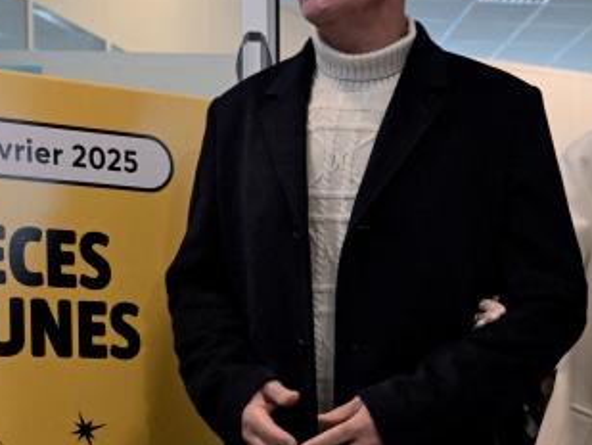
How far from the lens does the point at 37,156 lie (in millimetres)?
1621

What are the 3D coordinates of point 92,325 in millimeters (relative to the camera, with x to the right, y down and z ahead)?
(-305, 154, 1651)

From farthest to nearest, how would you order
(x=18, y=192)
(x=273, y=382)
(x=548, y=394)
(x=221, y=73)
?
(x=221, y=73)
(x=548, y=394)
(x=18, y=192)
(x=273, y=382)

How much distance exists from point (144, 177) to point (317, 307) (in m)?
0.43

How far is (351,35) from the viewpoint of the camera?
151 cm

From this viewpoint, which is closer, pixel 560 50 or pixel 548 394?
pixel 548 394

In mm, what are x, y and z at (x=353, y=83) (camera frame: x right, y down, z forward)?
(77, -188, 1513)

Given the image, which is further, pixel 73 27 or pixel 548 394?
pixel 73 27

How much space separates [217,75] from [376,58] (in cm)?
146

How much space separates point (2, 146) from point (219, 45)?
1.64m

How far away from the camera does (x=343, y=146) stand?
1.47 metres

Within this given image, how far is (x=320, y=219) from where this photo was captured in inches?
56.7

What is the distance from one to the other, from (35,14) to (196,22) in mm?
463

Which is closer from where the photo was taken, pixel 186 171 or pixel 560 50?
pixel 186 171

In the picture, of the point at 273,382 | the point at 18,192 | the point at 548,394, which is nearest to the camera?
the point at 273,382

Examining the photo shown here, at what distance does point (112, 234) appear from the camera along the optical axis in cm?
168

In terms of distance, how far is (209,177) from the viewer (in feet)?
5.02

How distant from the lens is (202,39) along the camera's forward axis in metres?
3.19

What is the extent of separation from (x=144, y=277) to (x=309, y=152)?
15.0 inches

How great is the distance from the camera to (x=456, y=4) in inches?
259

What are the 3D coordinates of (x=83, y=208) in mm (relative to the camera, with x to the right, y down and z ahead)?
(-320, -22, 1653)

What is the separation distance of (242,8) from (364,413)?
201 cm

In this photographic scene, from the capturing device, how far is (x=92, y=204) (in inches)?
65.4
